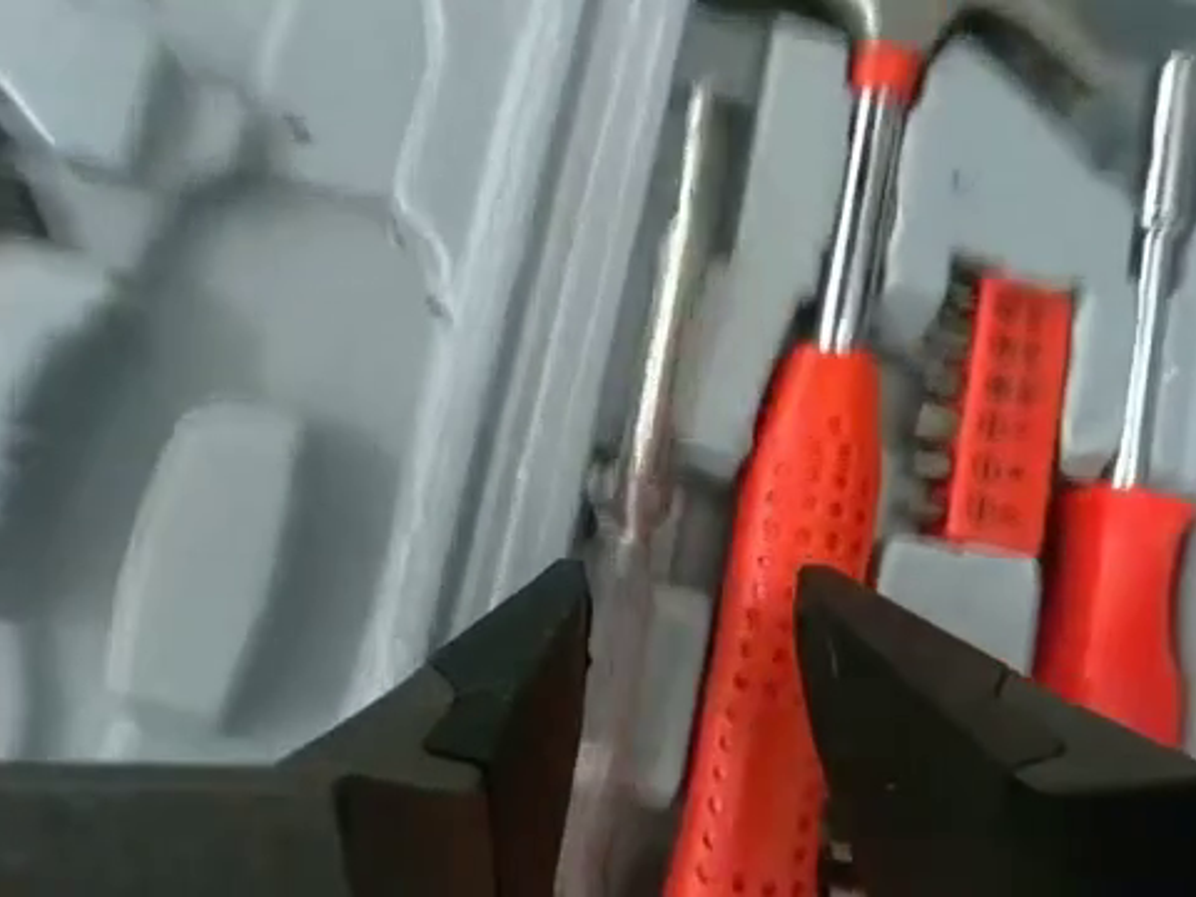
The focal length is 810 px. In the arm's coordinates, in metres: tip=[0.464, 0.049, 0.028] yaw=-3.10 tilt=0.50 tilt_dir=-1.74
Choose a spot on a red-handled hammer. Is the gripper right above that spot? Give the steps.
Red-handled hammer: at (813, 524)
Going straight down, the gripper lands at: (672, 593)
Offset right in the picture ≈ 0.021 m
Offset up in the picture ≈ 0.011 m
Picture right, in the arm's axes = (cos(yaw), sin(yaw)) = (cos(-3.10), sin(-3.10)) = (-0.999, -0.042)
Picture up, in the arm's axes = (-sin(yaw), cos(yaw)) = (0.042, -0.999)
Move = offset right · picture right + offset up · picture up = 0.021 · (-0.999, -0.042) + 0.011 · (0.042, -0.999) = (-0.021, -0.012) m
New position = tip + move = (0.464, 0.049) + (-0.021, -0.012) = (0.443, 0.037) m
Length of the move = √((-0.021)² + (-0.012)²) = 0.024 m
Lined up (within 0.02 m)? 0.024 ≥ 0.02, so no
